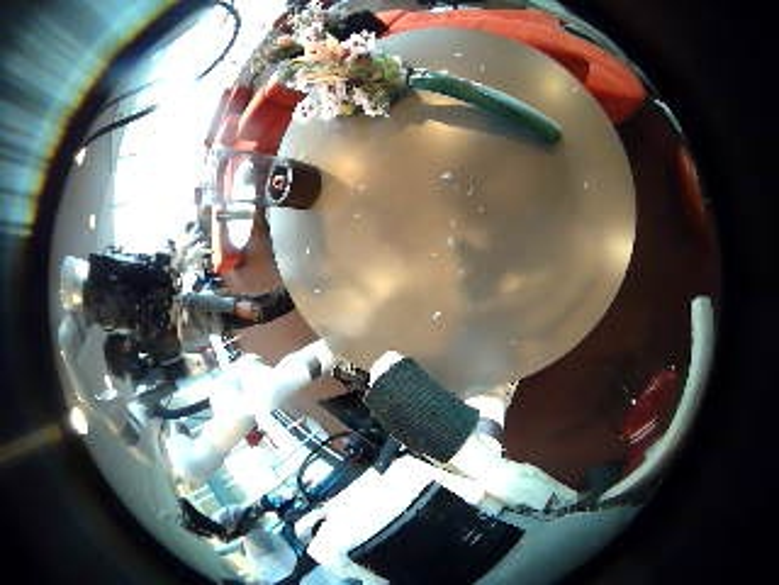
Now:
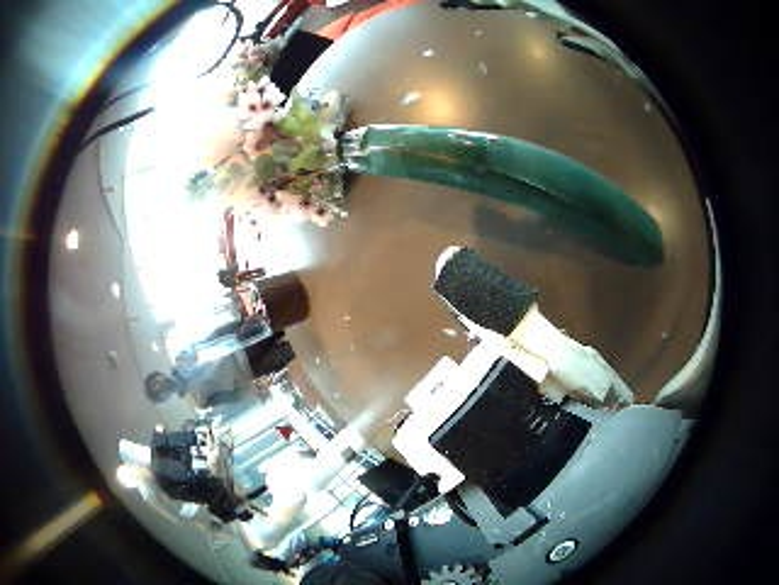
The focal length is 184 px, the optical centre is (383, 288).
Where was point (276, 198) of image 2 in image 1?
[352, 89]
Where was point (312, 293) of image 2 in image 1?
[330, 177]
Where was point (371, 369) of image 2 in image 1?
[372, 230]
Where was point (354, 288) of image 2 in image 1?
[377, 161]
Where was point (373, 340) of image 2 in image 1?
[382, 198]
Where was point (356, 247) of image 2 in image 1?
[387, 134]
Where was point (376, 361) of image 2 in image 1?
[379, 219]
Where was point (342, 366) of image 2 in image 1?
[338, 243]
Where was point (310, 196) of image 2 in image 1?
[374, 96]
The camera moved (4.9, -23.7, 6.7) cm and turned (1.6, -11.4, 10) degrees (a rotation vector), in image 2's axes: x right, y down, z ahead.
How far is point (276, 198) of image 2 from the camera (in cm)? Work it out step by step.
Same point in image 1: (352, 89)
Lens distortion: too large to triangulate
Estimated depth ~ 18.1 cm
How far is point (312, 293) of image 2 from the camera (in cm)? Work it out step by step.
Same point in image 1: (330, 177)
Lens distortion: too large to triangulate
Estimated depth ~ 33.9 cm
